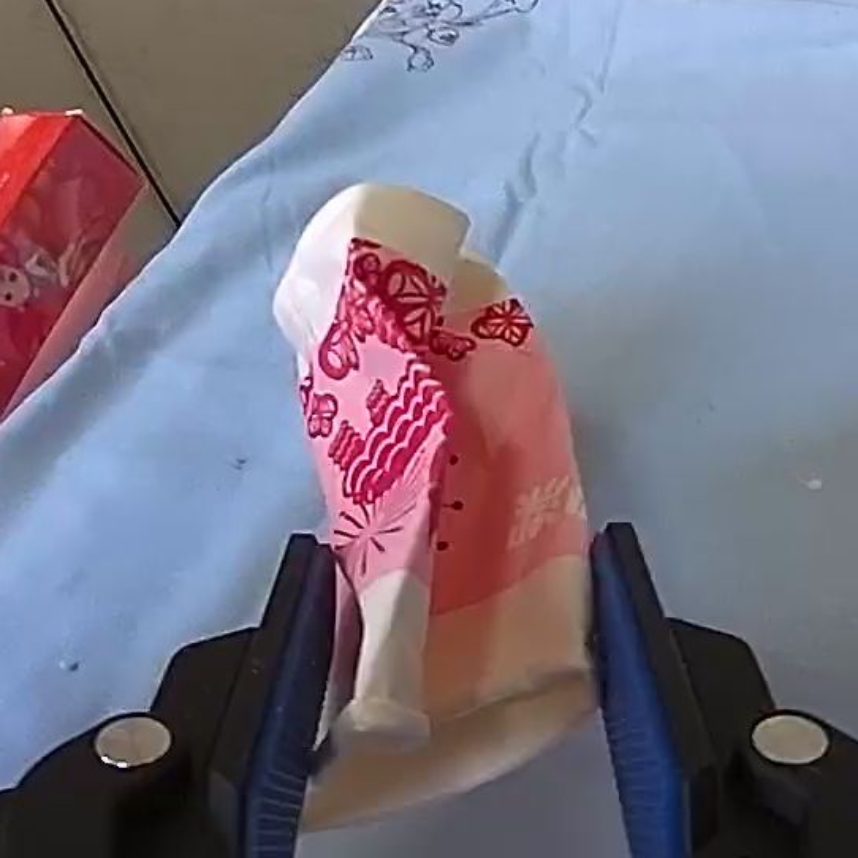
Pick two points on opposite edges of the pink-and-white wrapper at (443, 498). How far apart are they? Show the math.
Real size ≈ 3.3 cm
Edge pixels: (327, 506), (581, 489)
Apparent size = sqrt((581 - 327)^2 + (506 - 489)^2) = 255 px
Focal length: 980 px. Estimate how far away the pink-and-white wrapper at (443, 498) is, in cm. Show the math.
Distance = focal length * real size / apparent size = 980 * 3.3 / 255 = 12.7 cm
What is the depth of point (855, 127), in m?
0.273
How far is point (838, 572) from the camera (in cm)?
18.4
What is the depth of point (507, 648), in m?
0.111
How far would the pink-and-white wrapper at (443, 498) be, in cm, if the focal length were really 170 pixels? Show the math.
Distance = focal length * real size / apparent size = 170 * 3.3 / 255 = 2.2 cm
